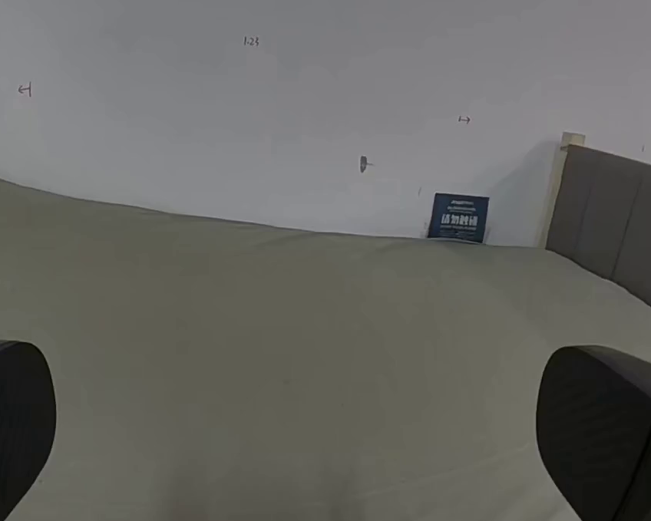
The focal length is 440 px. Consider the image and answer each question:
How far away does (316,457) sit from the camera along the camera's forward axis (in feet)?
1.464

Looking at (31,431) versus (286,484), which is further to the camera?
(286,484)

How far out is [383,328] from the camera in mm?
714

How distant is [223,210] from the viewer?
1140 millimetres

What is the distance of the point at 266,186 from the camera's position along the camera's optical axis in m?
1.127

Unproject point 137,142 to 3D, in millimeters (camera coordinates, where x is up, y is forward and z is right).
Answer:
(292, 1046, -496)

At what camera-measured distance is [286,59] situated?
100.6 centimetres

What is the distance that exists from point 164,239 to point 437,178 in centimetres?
73.5

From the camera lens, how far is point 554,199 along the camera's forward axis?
1164 millimetres

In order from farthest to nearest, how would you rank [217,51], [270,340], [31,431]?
[217,51] → [270,340] → [31,431]

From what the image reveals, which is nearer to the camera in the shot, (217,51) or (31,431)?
(31,431)

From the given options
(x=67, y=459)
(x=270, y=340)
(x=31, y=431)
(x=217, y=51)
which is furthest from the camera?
(x=217, y=51)

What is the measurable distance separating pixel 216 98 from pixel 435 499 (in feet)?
3.210

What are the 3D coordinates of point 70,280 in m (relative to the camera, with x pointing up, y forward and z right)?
(-0.056, 0.656, -0.420)

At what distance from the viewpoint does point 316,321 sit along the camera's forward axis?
2.310 ft

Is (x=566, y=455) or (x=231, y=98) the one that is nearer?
(x=566, y=455)

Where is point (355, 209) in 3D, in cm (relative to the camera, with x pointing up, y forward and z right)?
(13.6, 118.1, 8.0)

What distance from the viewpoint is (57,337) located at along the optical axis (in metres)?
0.518

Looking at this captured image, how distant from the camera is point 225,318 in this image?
670 mm

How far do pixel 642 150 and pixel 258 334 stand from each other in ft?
4.579

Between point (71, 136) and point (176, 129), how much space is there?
309 mm

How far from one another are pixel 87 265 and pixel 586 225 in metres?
1.136

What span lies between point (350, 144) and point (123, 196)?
0.634 m
